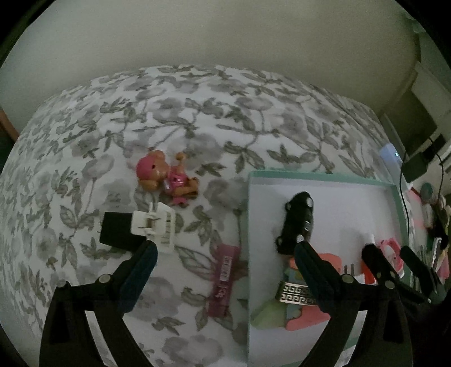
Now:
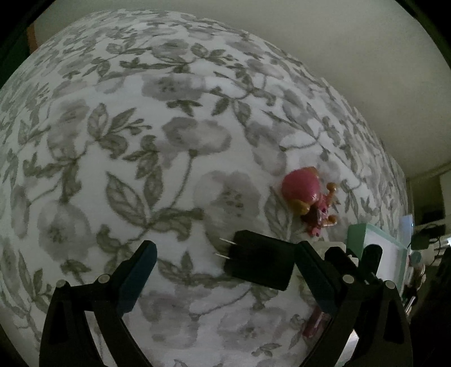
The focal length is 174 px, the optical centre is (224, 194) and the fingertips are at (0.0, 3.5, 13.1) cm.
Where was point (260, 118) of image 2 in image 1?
[129, 137]
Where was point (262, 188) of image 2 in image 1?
[132, 183]
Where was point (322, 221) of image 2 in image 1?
[172, 188]
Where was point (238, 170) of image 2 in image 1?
[116, 178]
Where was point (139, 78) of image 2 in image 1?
[69, 148]
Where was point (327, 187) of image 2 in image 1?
[177, 158]
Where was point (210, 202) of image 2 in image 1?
[102, 204]
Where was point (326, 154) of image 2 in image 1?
[191, 131]
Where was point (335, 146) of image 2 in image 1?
[218, 118]
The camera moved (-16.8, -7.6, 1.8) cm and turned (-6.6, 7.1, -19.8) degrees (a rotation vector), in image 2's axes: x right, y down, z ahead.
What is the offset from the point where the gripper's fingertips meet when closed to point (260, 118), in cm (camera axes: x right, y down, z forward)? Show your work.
Match in image 1: (129, 137)
Lens distortion: too large to triangulate
Estimated depth ≈ 17.9 cm
Right of the camera ≈ 4.1 cm
Down from the camera ≈ -8.5 cm
Offset = (right, down, depth) - fingertips = (4.1, -8.5, 17.9) - (0.0, 3.5, 13.1) = (4.1, -12.0, 4.8) cm
Would the fingertips close on that exact spot? no
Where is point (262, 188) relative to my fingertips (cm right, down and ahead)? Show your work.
Match in image 1: (132, 183)
Lens distortion: too large to triangulate
Estimated depth ≈ 16.8 cm
Right of the camera = (x - centre x) × depth / focal length = (262 - 224) × 16.8 / 174 = 3.7 cm
Down from the camera = (y - centre y) × depth / focal length = (188 - 194) × 16.8 / 174 = -0.6 cm
Offset = (right, down, depth) - fingertips = (3.7, -0.6, 16.8) - (0.0, 3.5, 13.1) = (3.7, -4.1, 3.7) cm
Would the fingertips close on that exact spot? no
